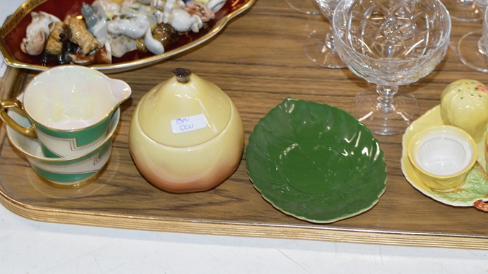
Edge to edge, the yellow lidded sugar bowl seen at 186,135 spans 3.9 inches.
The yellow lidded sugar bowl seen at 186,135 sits 37.3 inches from the camera.
